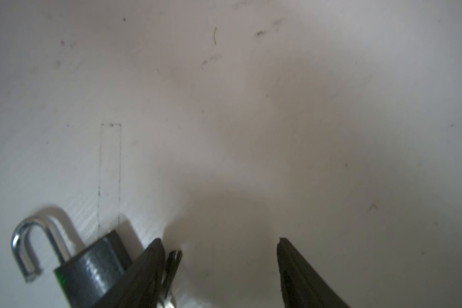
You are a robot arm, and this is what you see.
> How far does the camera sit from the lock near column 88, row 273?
The lock near column 88, row 273 sits about 8.7 cm away.
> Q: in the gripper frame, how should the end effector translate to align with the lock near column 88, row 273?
About 6.7 cm left and 0.4 cm down.
